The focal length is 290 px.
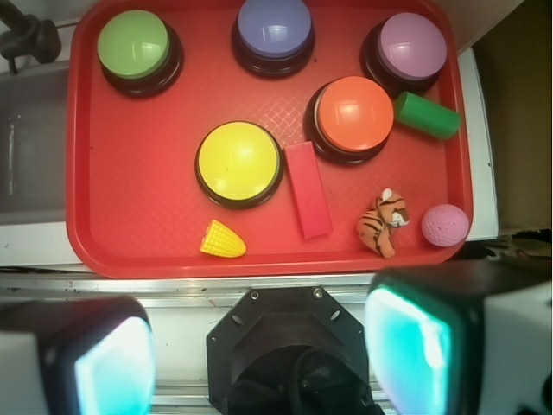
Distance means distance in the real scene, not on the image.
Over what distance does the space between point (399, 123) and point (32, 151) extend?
0.394m

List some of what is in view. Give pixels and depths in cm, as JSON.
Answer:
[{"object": "tiger toy", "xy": [382, 223], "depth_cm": 25.0}]

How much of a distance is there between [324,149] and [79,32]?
288 mm

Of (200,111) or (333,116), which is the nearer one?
(333,116)

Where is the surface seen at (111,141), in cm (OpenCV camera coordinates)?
(-15.6, -7.3, 28.8)

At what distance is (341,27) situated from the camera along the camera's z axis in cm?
29.7

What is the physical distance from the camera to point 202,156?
257 millimetres

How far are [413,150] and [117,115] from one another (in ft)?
1.024

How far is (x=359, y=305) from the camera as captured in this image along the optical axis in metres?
0.280

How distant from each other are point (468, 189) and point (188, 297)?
0.305 metres

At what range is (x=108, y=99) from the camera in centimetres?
28.9

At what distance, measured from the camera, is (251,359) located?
0.203 m

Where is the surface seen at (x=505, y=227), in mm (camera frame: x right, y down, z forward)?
(272, 18, 299)

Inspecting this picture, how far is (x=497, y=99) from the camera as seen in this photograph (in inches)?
11.45

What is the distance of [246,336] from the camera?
0.252 m

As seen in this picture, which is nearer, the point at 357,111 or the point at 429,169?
the point at 357,111

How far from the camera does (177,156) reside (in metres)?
0.289

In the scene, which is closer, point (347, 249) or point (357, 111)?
point (357, 111)
